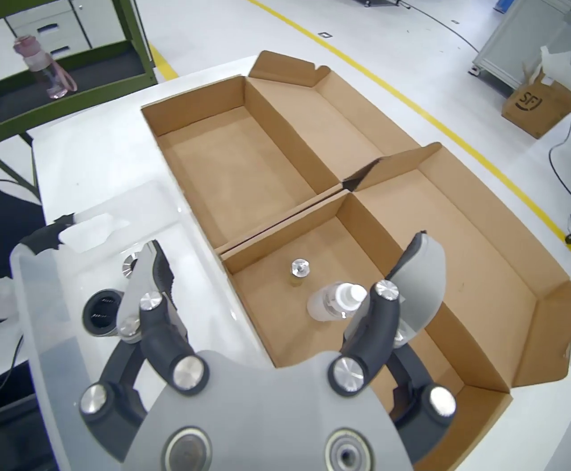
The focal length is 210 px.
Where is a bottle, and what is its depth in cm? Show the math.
Pixel: (336, 301)
Endpoints: (331, 284), (343, 319)
Span in the image = √((343 − 331)² + (319 − 284)²) = 37 px
Physical span ≈ 3.6 cm
Depth = focal length × physical span / span in the image = 210 × 3.6 / 37 = 20.4 cm
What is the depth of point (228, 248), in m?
0.269
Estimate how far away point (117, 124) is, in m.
0.436
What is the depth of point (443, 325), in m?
0.264
